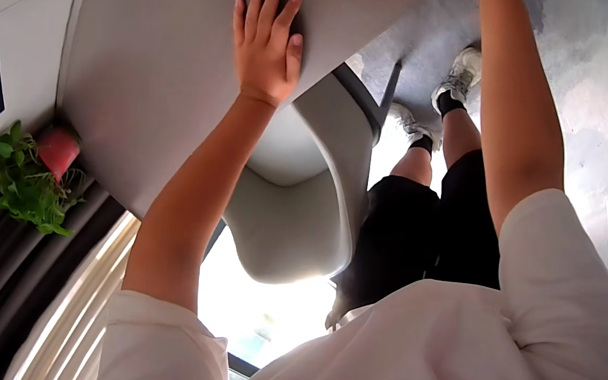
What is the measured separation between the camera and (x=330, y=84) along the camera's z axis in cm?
68.9

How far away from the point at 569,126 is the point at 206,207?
4.571 feet

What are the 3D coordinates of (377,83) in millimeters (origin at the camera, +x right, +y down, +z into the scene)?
(279, -394, 1169)

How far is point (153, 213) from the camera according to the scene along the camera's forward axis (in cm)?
32.5

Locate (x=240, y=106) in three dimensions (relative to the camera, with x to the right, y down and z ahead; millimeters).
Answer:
(-84, -109, 424)

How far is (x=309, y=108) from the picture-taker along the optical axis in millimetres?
630

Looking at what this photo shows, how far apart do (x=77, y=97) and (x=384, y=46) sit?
101.6 centimetres

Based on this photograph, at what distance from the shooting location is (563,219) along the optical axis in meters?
0.234

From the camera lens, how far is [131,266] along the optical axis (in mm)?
314

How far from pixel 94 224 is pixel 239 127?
0.906 metres

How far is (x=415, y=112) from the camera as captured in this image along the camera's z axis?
1.236 metres

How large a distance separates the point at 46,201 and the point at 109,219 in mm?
431

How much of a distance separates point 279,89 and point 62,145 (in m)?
0.777

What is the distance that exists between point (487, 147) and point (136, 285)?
407mm

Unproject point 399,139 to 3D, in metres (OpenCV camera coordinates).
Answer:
(0.359, -0.184, 1.198)

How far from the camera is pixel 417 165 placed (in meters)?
1.010

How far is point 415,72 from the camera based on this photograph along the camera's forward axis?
43.26 inches

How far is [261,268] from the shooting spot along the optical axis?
983 millimetres
